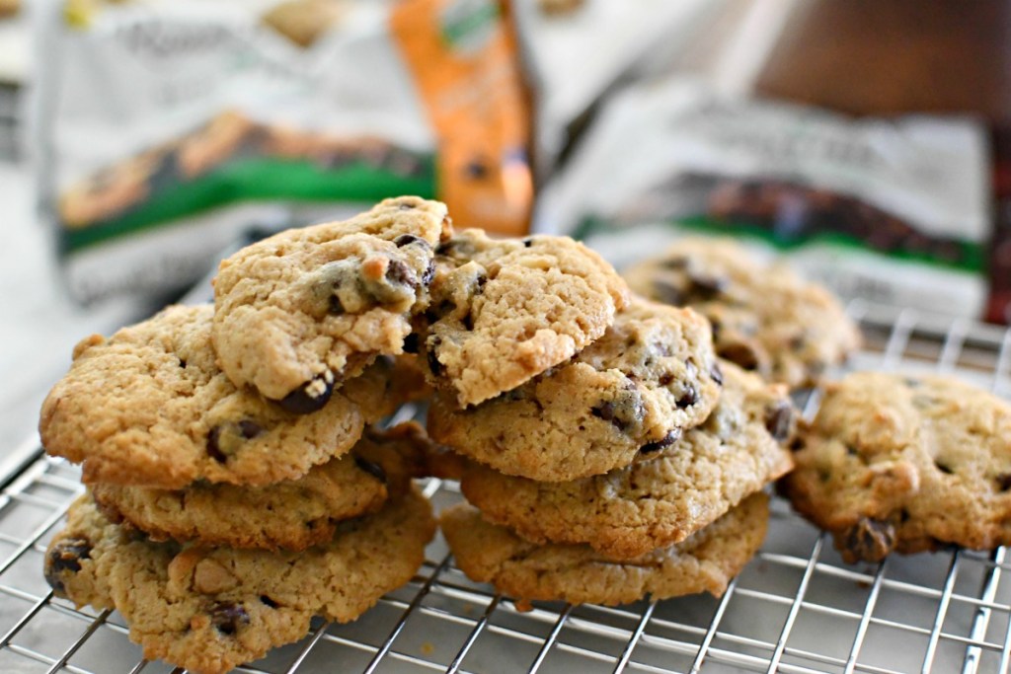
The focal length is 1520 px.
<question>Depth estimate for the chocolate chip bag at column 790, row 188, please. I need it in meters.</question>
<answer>0.565</answer>
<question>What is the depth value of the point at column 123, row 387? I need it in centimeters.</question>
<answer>32.5</answer>
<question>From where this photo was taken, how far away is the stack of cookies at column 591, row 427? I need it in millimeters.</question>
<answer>325</answer>
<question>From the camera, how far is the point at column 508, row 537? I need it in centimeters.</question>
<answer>34.8</answer>
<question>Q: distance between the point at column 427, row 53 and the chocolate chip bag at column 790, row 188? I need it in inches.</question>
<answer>5.7</answer>
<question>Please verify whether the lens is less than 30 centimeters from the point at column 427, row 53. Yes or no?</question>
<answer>no</answer>
